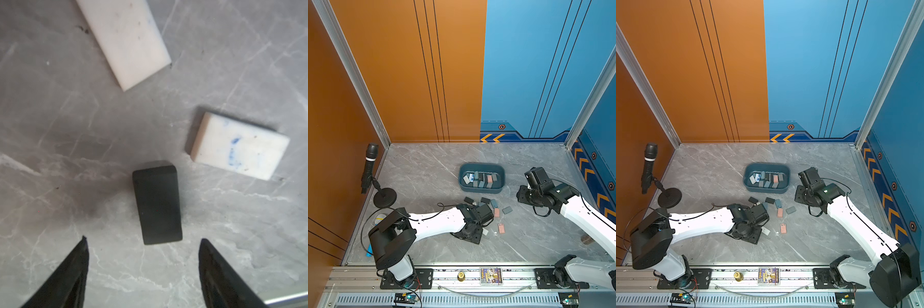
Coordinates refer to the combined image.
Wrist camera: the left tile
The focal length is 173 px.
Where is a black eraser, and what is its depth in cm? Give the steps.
Location: (155, 204)
Edges: (153, 166), (165, 243)
Size in the image = sqrt((165 - 153)^2 + (243 - 166)^2) = 78 px
Physical size: about 4.6 cm
Depth = focal length * physical size / size in the image = 173 * 4.6 / 78 = 10.2 cm
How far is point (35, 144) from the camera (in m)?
0.095
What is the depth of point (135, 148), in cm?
9.7
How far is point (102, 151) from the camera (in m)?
0.097
